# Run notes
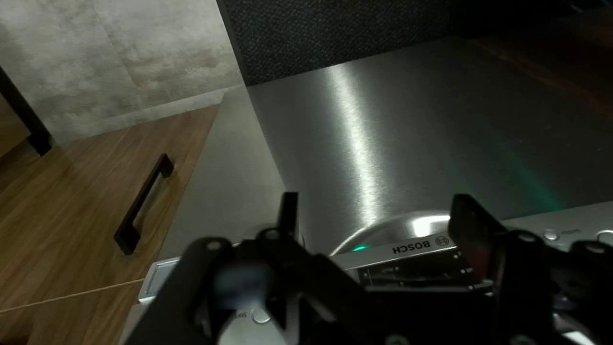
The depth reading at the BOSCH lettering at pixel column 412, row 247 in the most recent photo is 324 millimetres.
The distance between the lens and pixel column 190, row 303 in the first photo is 87 millimetres.
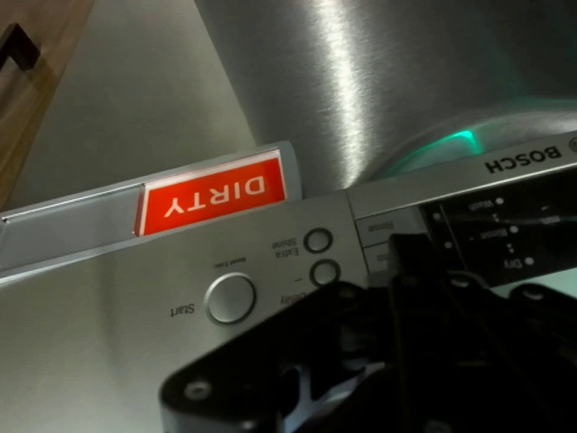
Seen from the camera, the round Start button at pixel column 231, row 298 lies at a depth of 191 millimetres.
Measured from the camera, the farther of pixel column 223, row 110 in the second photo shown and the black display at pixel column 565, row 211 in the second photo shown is pixel column 223, row 110 in the second photo shown.
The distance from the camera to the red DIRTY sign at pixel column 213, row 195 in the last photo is 242 millimetres.
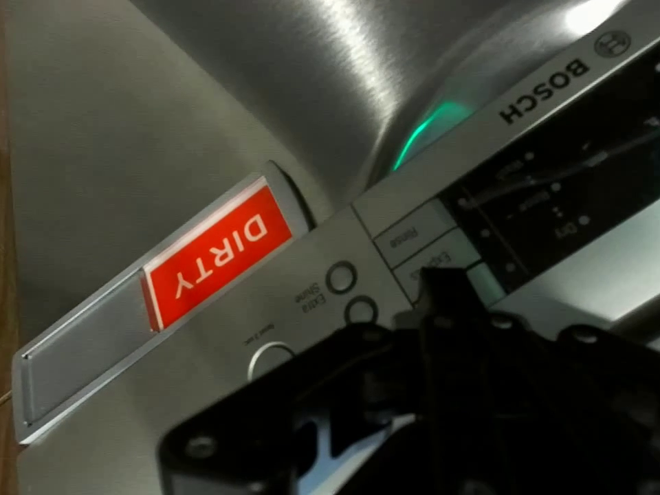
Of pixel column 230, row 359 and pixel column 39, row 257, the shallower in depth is pixel column 230, row 359.
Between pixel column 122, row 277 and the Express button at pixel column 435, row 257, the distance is 164 millimetres.
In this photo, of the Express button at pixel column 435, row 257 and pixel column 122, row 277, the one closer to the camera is the Express button at pixel column 435, row 257.
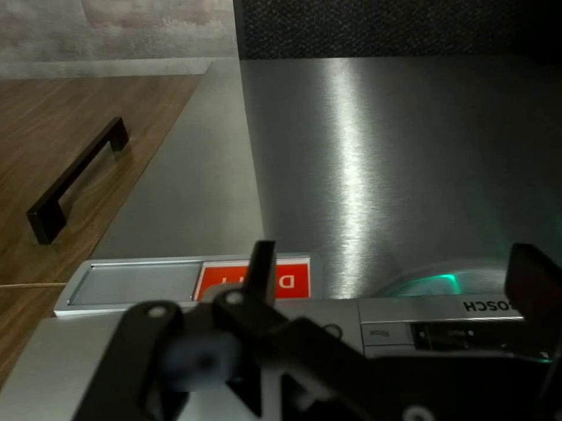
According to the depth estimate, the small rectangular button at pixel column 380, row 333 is 248 millimetres from the camera.
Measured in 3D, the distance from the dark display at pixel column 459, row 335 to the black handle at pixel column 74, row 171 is 388 millimetres.
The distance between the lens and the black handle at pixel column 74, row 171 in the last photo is 447 millimetres.
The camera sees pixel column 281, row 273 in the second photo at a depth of 191 millimetres.
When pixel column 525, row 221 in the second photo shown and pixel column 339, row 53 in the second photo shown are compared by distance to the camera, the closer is pixel column 525, row 221 in the second photo shown.
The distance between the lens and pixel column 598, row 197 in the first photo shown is 339 millimetres.
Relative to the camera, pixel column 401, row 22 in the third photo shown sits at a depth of 253 millimetres.
